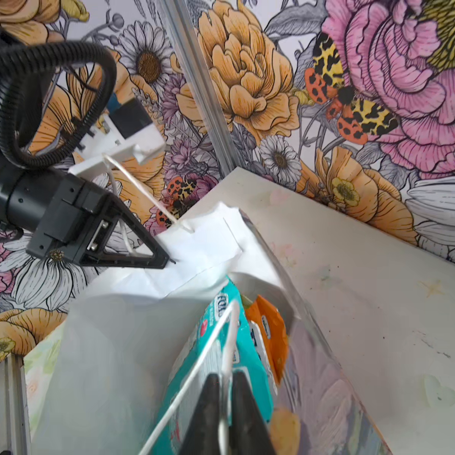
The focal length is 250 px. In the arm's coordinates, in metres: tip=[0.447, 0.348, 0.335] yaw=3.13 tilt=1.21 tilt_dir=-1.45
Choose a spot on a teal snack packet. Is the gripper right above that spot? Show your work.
Teal snack packet: at (179, 422)
Where the gripper would land: (311, 450)
Gap right in the image ≈ -0.006 m
Gap up in the image ≈ -0.014 m, after correcting for the viewing angle (in raw pixels, the point is above the landing spot)
Image right, in the arm's axes = (cos(yaw), sin(yaw)) = (cos(3.13), sin(3.13)) = (-1.000, 0.012)
Image up, in the arm's axes = (-sin(yaw), cos(yaw)) = (-0.012, -1.000)
Move = gap right × image right + gap up × image up = -0.006 × (-1.000, 0.012) + (-0.014) × (-0.012, -1.000) = (0.006, 0.014) m
New position = tip + move = (0.447, 0.348) + (0.006, 0.014) = (0.453, 0.362) m
Distance to move = √(0.006² + 0.014²) = 0.015 m
Lined up (within 0.02 m)? 0.015 < 0.02, so yes
